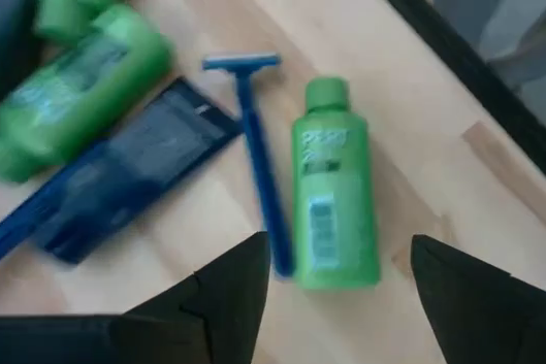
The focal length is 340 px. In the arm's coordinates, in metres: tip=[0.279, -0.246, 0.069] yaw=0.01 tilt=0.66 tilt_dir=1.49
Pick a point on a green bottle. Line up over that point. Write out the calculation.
Green bottle: pixel (334, 230)
Spot straight below the gripper: (331, 256)
Offset right in the picture ≈ 0.001 m
Offset up in the picture ≈ 0.011 m
Picture right, in the arm's axes = (cos(yaw), sin(yaw)) = (cos(0.01), sin(0.01)) = (1.000, 0.010)
Picture up, in the arm's axes = (-sin(yaw), cos(yaw)) = (-0.010, 1.000)
Move = offset right * picture right + offset up * picture up = 0.001 * (1.000, 0.010) + 0.011 * (-0.010, 1.000) = (0.001, 0.011) m
Target = tip + move = (0.279, -0.246) + (0.001, 0.011) = (0.280, -0.235) m
Distance to move = sqrt(0.001^2 + 0.011^2) = 0.011 m
Lined up already (within 0.02 m)? 0.011 < 0.02, so yes
